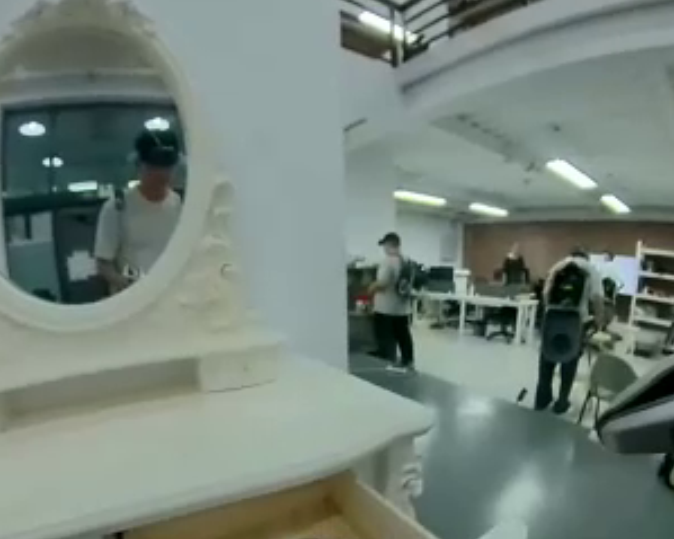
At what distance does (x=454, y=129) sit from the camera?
3.48 meters

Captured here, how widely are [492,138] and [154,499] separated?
4358 millimetres

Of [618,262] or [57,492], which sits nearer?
[57,492]

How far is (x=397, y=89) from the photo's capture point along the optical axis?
10.377ft

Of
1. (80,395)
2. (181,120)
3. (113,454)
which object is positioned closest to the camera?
(113,454)

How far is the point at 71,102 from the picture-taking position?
57.8cm

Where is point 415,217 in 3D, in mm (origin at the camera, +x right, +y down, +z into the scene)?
(1185, -807, 5274)

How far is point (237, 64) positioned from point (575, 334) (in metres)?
2.91

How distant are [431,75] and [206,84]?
8.855 feet

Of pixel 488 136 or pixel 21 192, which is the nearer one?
pixel 21 192

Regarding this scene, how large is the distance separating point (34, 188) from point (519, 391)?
3.51 m

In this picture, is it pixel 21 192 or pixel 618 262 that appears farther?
pixel 618 262

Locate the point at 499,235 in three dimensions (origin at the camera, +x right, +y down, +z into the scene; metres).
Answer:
(2.740, -0.668, 5.697)

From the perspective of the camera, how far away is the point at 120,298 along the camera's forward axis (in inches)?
22.97

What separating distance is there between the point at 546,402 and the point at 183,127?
3228 mm

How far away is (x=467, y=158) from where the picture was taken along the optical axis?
426.4cm

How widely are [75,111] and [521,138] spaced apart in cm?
420.9

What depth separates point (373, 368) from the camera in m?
3.46

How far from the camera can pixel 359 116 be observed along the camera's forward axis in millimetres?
3282

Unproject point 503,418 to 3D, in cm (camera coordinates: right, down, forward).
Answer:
(123.4, 100.9, 215.5)

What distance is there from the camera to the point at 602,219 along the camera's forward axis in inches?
191.29

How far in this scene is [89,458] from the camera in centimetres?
32.8

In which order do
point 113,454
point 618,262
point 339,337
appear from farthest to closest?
point 618,262 → point 339,337 → point 113,454
